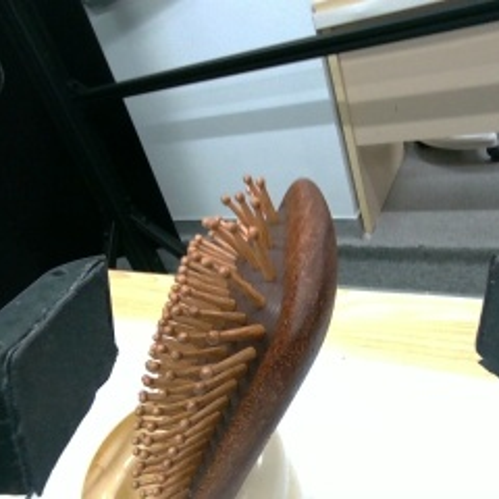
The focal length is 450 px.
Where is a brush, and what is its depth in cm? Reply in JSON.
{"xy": [246, 310], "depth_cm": 11.8}
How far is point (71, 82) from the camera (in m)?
1.298
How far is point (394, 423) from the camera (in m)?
0.288
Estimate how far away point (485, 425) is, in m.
0.268
